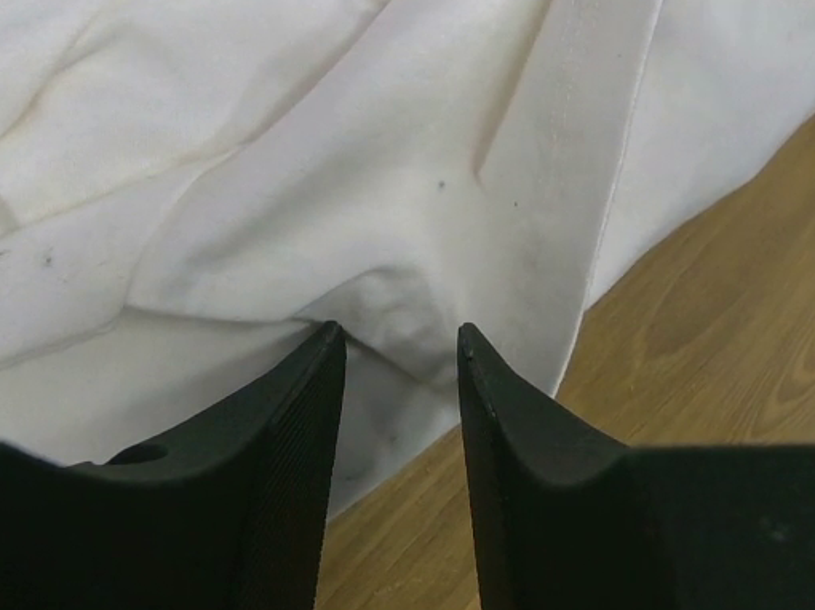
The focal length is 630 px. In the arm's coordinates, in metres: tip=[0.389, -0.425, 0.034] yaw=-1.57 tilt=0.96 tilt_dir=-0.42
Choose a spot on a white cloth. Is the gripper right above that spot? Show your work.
White cloth: at (229, 107)
Going straight down, the gripper lands at: (396, 337)
Error right in the picture ≈ -0.038 m
Error up in the picture ≈ 0.050 m
Picture right, in the arm's axes = (cos(yaw), sin(yaw)) = (cos(-1.57), sin(-1.57)) = (0.001, -1.000)
Picture up, in the arm's axes = (-sin(yaw), cos(yaw)) = (1.000, 0.001)
Move = error right × picture right + error up × picture up = -0.038 × (0.001, -1.000) + 0.050 × (1.000, 0.001) = (0.050, 0.038) m
New position = tip + move = (0.389, -0.425) + (0.050, 0.038) = (0.439, -0.387) m
Distance to move = √(0.050² + 0.038²) = 0.063 m
Lined up (within 0.02 m)? 0.063 ≥ 0.02, so no
